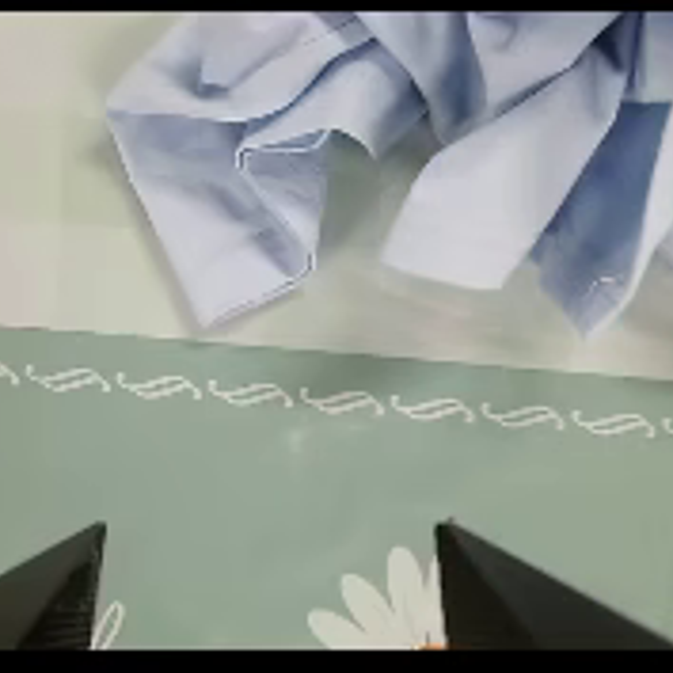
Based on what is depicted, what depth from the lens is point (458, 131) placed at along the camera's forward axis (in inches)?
10.40

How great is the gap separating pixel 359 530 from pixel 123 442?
0.346 ft

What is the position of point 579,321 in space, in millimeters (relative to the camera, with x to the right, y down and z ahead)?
(74, -4, 275)

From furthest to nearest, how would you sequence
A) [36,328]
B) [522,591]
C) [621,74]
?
1. [36,328]
2. [621,74]
3. [522,591]

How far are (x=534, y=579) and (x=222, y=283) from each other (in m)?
0.21

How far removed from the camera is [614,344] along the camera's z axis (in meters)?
0.37

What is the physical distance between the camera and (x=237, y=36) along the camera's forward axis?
10.17 inches

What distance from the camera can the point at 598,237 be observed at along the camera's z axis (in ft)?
0.87

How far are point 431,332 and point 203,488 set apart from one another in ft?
0.38

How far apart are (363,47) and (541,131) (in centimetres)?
5.8

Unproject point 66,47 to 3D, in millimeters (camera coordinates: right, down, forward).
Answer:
(-104, -112, 335)

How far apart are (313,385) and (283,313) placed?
3.2 cm

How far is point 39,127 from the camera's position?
0.34 metres

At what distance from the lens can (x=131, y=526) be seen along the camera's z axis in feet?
1.17

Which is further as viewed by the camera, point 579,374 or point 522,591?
point 579,374

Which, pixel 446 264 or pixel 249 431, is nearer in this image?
pixel 446 264

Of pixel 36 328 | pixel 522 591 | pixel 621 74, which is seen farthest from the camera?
pixel 36 328

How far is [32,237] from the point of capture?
13.42 inches

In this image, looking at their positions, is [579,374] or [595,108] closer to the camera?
[595,108]

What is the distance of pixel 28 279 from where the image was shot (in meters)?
0.34

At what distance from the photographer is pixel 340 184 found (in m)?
0.35

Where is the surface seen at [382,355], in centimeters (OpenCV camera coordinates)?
(1.9, 0.8, 36.0)

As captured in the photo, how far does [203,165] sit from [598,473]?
8.13 inches
